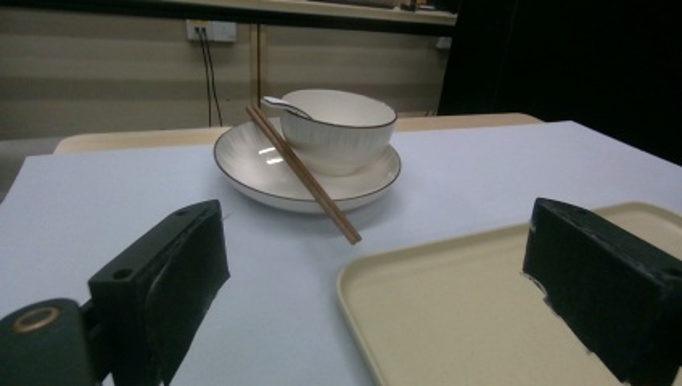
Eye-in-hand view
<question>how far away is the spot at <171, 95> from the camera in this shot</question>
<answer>1.469 metres</answer>
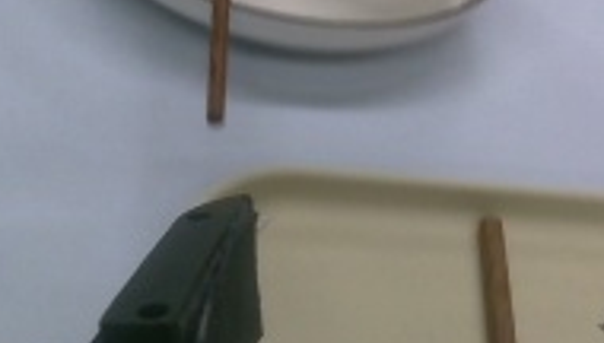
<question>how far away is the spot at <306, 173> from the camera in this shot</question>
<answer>0.201 metres</answer>
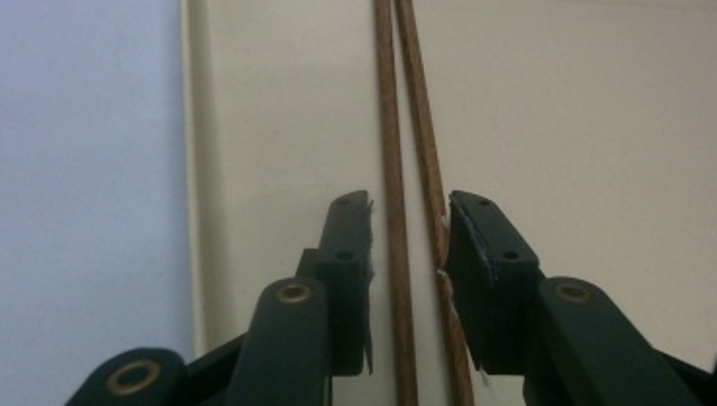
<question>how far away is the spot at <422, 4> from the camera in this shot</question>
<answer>0.198 metres</answer>
